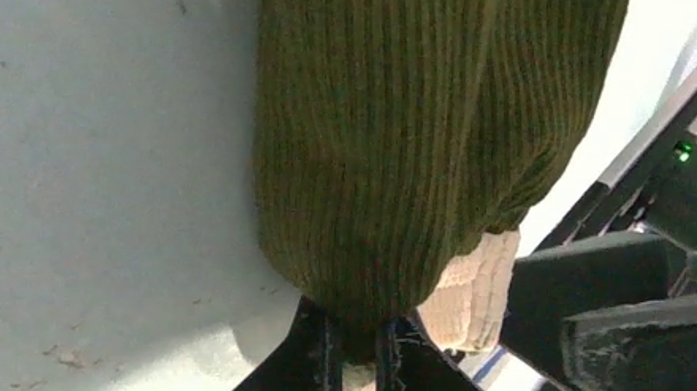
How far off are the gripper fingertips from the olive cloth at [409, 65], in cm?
7.0 cm.
